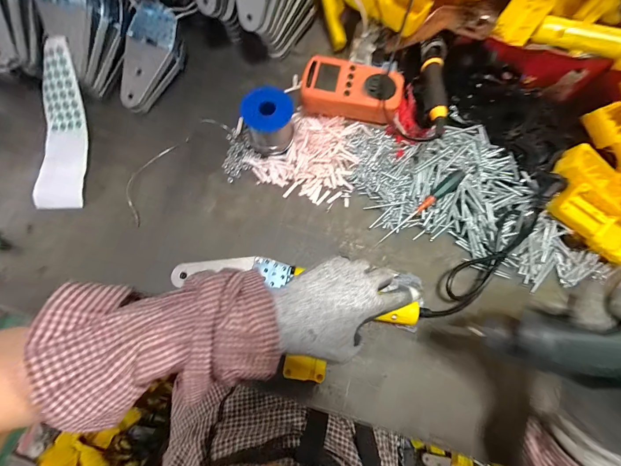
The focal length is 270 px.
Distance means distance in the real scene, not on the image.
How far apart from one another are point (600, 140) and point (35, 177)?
2.477 ft

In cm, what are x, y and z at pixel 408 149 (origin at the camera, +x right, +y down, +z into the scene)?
(13.5, -11.5, 37.8)

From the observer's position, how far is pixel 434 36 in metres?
0.368

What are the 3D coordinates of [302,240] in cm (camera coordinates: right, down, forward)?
(-1.1, 1.0, 36.7)

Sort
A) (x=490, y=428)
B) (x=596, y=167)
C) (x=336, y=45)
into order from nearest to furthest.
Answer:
(x=490, y=428), (x=596, y=167), (x=336, y=45)

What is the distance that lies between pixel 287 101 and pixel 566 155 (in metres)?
0.373

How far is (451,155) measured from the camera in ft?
1.231

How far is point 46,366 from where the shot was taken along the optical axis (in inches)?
6.58

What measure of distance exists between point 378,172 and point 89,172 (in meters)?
0.397

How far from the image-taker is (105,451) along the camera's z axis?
67.4 cm

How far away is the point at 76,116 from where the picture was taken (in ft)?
1.236

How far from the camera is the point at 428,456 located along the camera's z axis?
0.863 m

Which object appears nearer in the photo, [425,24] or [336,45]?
[425,24]

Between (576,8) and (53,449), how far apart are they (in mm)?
1268

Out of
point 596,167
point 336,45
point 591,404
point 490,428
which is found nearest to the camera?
point 591,404

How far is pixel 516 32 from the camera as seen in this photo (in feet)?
1.258

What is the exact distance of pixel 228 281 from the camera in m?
0.228

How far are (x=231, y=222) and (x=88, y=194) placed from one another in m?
0.196

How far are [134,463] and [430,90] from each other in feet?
3.639

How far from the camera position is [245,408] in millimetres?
452

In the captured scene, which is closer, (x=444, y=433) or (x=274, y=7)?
(x=444, y=433)

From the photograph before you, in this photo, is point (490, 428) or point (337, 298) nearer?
point (337, 298)

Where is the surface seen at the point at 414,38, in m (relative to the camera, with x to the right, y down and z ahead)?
(0.141, -0.264, 0.372)
